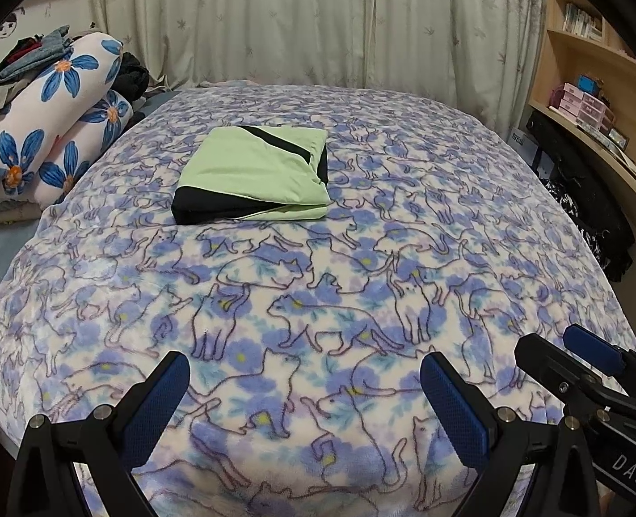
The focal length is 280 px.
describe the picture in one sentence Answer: Two black gripper arms with blue pads reach over a bed covered in a purple floral cat-print blanket, with a folded green and black cloth on it, flowered pillows at left, curtains behind and wooden shelves at right.
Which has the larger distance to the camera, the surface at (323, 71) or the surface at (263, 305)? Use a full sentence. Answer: As for the surface at (323, 71) and the surface at (263, 305), the farther away is the surface at (323, 71).
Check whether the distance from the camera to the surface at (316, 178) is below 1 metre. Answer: Yep.
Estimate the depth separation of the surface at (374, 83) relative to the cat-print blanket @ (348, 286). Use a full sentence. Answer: The offset in depth of the surface at (374, 83) relative to the cat-print blanket @ (348, 286) is 0.844 metres.
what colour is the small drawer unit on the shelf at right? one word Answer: Pink
